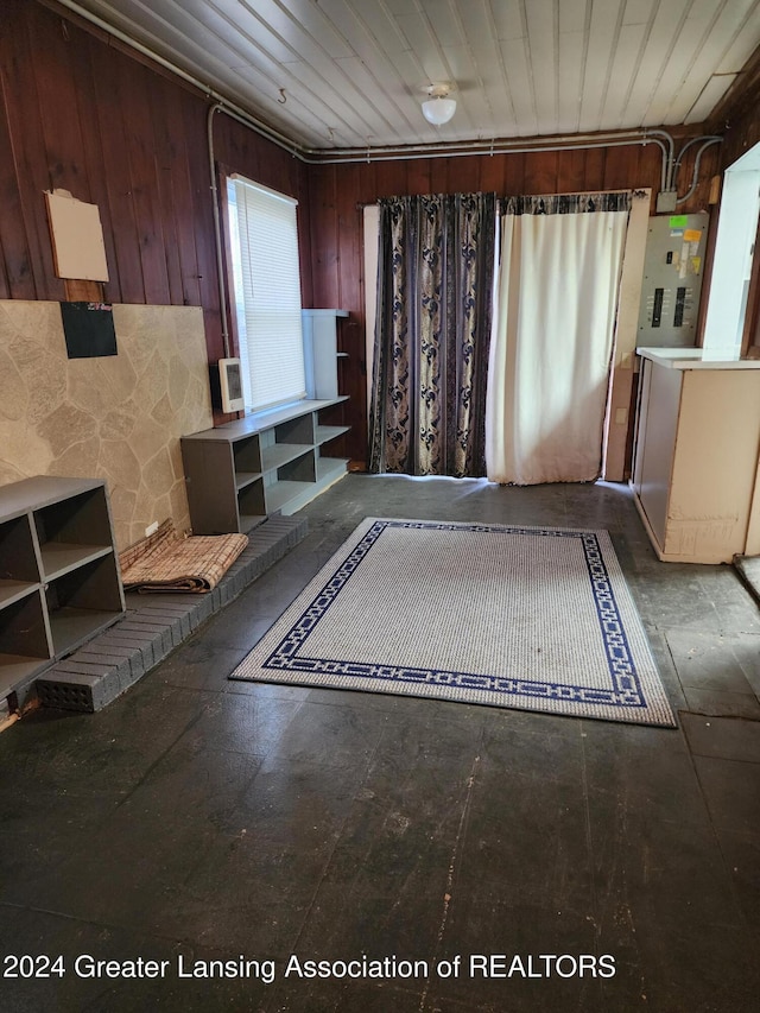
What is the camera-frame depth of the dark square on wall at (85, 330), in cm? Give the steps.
Edges: (86, 301), (86, 359)
Actual size across the view: about 25.0 cm
Size in pixels = 359 - 301 = 58 px
Focal length: about 640 px
Depth = focal length * actual size / size in pixels = 640 * 25.0 / 58 = 275.9 cm
